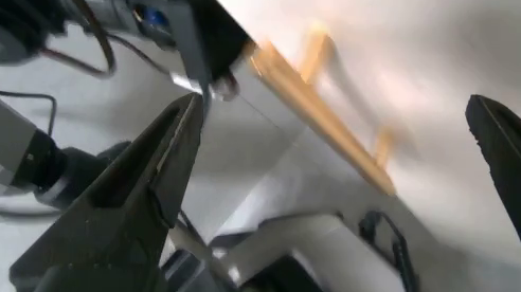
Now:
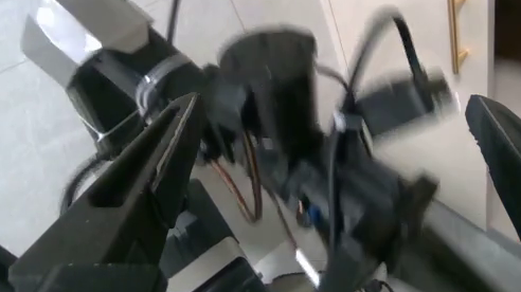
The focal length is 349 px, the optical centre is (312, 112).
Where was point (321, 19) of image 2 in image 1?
out of view
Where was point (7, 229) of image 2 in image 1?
out of view
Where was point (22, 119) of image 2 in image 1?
out of view
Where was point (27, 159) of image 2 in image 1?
out of view
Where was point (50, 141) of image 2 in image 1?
out of view
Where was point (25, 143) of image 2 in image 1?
out of view
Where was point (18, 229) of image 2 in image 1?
out of view
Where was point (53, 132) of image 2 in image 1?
out of view
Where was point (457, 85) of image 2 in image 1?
out of view
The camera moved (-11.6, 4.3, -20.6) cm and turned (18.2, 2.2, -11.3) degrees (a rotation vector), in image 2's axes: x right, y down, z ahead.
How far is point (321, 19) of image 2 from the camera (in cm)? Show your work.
Match in image 1: out of view, so can't triangulate
Depth ≈ 86.3 cm
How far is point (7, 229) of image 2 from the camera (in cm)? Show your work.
Match in image 1: out of view, so can't triangulate
Depth ≈ 71.8 cm
